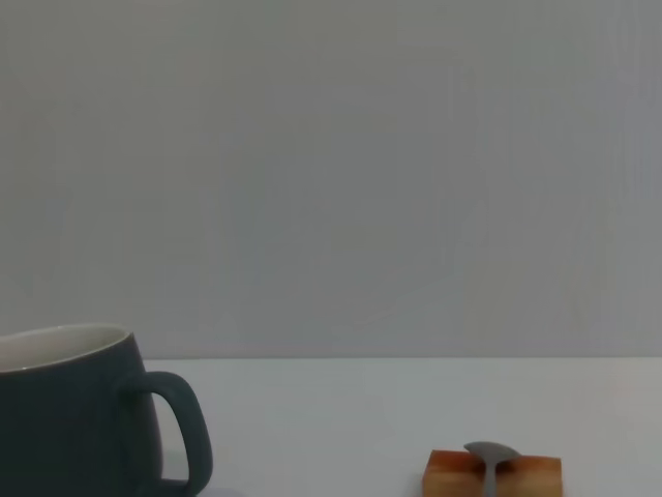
What distance is the spot at (x=18, y=313) from the camera at in cm? Somewhere near 59.2 cm.
What's the depth to the spot at (x=54, y=263) in cm? Roughly 57.1 cm from the viewpoint.
Now determine: the spot at (x=259, y=19) or the spot at (x=124, y=426), which is farther from the camera? I think the spot at (x=259, y=19).
